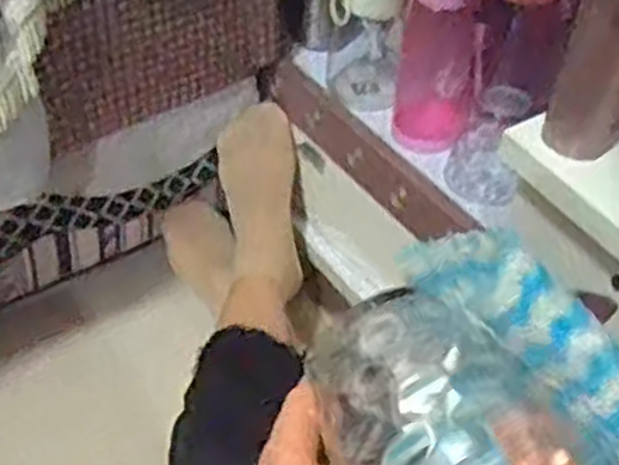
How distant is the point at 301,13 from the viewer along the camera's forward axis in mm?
988

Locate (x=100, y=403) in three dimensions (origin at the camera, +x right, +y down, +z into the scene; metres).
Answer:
(-0.243, 0.199, 1.032)

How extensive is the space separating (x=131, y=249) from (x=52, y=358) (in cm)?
15.1

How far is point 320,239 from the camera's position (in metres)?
1.017

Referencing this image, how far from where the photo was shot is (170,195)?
1017mm

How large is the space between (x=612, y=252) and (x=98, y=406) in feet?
2.096

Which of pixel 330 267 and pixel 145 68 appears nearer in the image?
pixel 145 68

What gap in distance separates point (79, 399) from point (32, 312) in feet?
0.380

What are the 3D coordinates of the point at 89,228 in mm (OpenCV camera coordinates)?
(-238, -4, 977)

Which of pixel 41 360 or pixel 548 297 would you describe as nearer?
pixel 548 297

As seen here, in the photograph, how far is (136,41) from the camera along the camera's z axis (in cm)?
85.9

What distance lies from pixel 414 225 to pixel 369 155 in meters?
0.086

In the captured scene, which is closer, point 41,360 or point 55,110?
point 55,110

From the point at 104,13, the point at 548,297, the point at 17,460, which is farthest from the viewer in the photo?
the point at 17,460

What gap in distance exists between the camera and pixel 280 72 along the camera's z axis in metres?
1.007

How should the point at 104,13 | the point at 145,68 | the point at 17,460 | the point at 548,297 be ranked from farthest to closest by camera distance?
the point at 17,460
the point at 145,68
the point at 104,13
the point at 548,297

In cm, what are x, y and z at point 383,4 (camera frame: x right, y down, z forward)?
(7.1, -21.4, 87.1)

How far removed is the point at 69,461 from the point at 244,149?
0.409 m

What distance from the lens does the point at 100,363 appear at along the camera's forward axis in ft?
3.377

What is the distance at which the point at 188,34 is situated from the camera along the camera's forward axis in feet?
2.969

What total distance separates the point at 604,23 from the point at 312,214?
0.469 m

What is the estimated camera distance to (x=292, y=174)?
1027 mm

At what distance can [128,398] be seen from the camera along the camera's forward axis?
105.1cm
